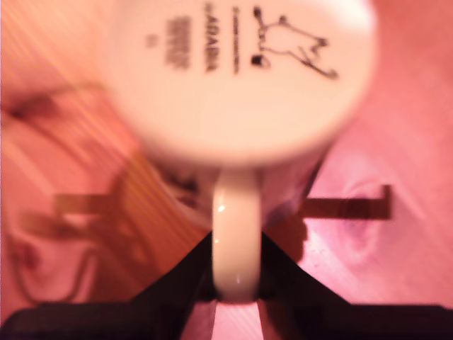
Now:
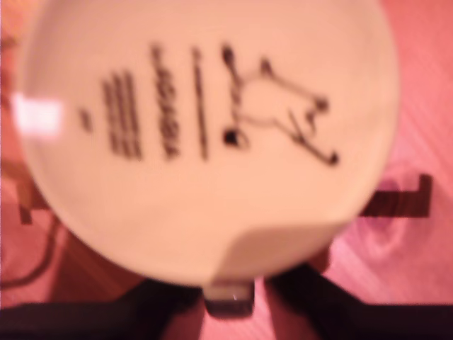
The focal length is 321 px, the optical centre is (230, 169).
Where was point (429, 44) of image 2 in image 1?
[384, 91]
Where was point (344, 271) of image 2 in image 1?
[329, 273]
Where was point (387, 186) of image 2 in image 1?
[360, 200]
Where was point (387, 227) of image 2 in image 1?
[362, 234]
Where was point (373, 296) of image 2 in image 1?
[354, 296]
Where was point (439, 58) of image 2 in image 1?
[393, 100]
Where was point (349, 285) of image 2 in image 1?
[333, 285]
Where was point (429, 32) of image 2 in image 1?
[383, 81]
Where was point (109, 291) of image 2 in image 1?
[128, 292]
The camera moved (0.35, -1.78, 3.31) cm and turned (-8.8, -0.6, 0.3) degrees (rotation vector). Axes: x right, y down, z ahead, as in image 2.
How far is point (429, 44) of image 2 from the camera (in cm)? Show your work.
Same point in image 1: (384, 91)
Lens distortion: small
Corrected for the turn = (384, 91) rotated by (8.8, 0.6, -0.3) degrees = (396, 35)
Disparity in x = 396 - 429 = -33 px
Pixels from centre = 396 - 230 = 166 px
Depth = (focal length · move right - pixels from centre · move ahead) / disparity = (321 · 0.35 - 166 · 3.31) / (-33) = (112.35 - 549.46) / (-33) = -437.11 / (-33) = 13.2 cm
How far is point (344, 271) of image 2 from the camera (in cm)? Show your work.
Same point in image 1: (329, 273)
Lens distortion: small
Corrected for the turn = (329, 273) rotated by (8.8, 0.6, -0.3) degrees = (329, 220)
Disparity in y = 220 - 271 = -51 px
Pixels from centre = 220 - 169 = 51 px
Depth = (focal length · move down - pixels from centre · move ahead) / disparity = (321 · (-1.78) - 51 · 3.31) / (-51) = (-571.38 - 168.81) / (-51) = -740.19 / (-51) = 14.5 cm
